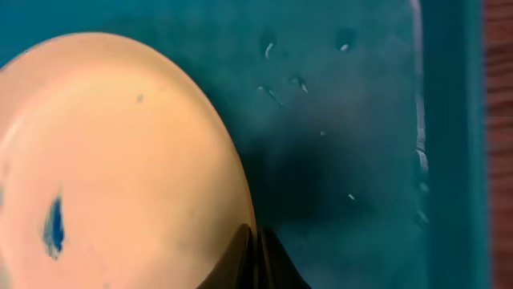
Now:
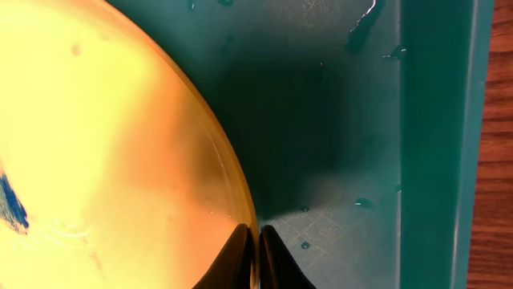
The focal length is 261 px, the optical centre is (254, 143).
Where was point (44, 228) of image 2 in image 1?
out of view
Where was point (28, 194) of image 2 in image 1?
out of view
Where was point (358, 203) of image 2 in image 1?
out of view
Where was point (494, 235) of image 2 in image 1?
out of view
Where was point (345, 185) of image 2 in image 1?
out of view
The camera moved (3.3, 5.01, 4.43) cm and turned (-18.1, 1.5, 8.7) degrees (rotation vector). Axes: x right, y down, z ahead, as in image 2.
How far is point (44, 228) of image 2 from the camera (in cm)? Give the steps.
Match in image 1: out of view, so can't triangulate
Estimated depth ≈ 12.2 cm
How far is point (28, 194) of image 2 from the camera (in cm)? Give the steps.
Match in image 1: out of view, so can't triangulate
Estimated depth ≈ 11.7 cm
